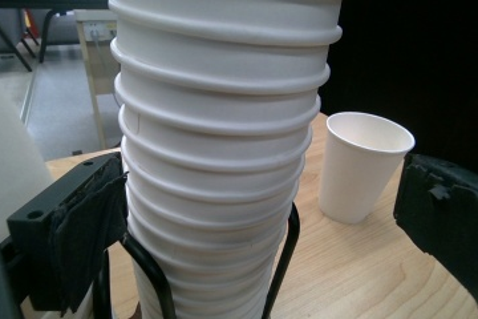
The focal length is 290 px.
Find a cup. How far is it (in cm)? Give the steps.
Position in the image: (355, 130)
Edge pixels: (360, 221), (372, 114)
Size in pixels = √((372 − 360)² + (221 − 114)²) = 108 px
Physical size ≈ 12.6 cm
Depth = focal length × physical size / size in pixels = 290 × 12.6 / 108 = 33.8 cm
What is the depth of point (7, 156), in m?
0.086
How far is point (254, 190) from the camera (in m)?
0.111
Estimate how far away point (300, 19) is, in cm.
8.3
